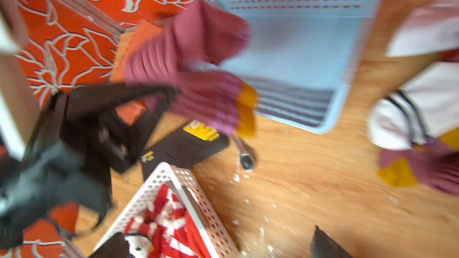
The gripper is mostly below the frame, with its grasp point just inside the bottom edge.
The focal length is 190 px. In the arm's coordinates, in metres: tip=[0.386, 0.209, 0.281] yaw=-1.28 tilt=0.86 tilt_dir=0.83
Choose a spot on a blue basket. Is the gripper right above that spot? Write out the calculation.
Blue basket: pixel (309, 13)
Going straight down, the gripper lands at: (302, 202)
Error right in the image ≈ 0.044 m
Error up in the image ≈ 0.306 m
Image right, in the arm's axes = (cos(yaw), sin(yaw)) = (cos(-1.28), sin(-1.28)) = (0.287, -0.958)
Image up, in the arm's axes = (-sin(yaw), cos(yaw)) = (0.958, 0.287)
Move = error right * image right + error up * image up = 0.044 * (0.287, -0.958) + 0.306 * (0.958, 0.287) = (0.306, 0.046) m
Goal = tip + move = (0.386, 0.209) + (0.306, 0.046) = (0.692, 0.255) m
Distance to move = sqrt(0.306^2 + 0.046^2) = 0.309 m
Lined up (within 0.02 m)? 0.309 >= 0.02, so no
